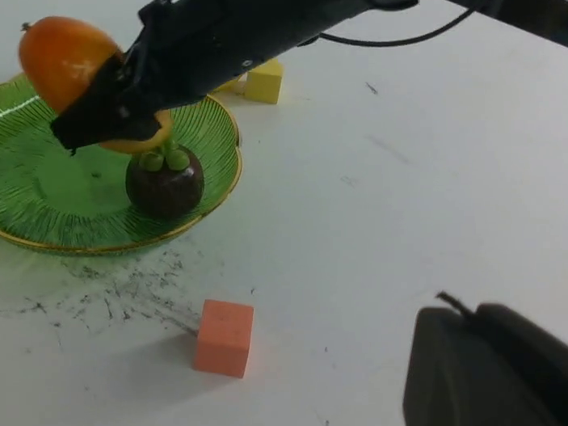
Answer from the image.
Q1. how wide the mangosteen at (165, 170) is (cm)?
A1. approximately 6 centimetres

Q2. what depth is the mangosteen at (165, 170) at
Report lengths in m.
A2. approximately 0.55 metres

